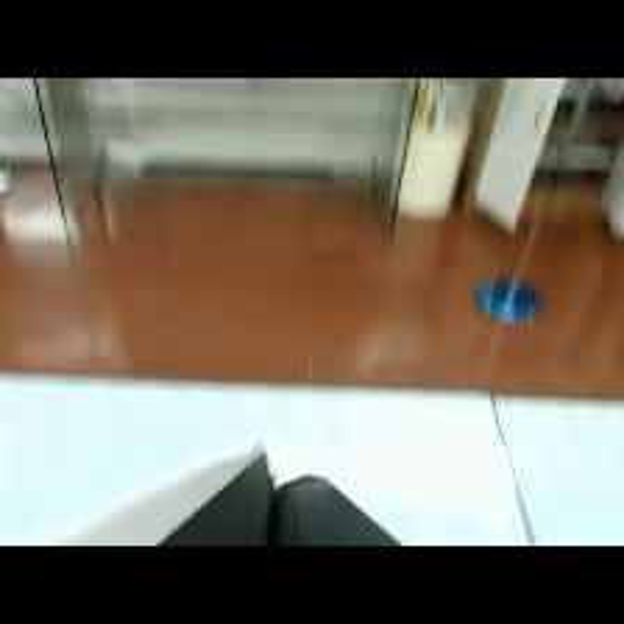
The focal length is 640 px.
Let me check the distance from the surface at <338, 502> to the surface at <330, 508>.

approximately 0.004 m

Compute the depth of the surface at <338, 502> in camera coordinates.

approximately 0.153 m

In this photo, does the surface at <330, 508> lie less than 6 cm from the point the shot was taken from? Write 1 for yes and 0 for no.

0

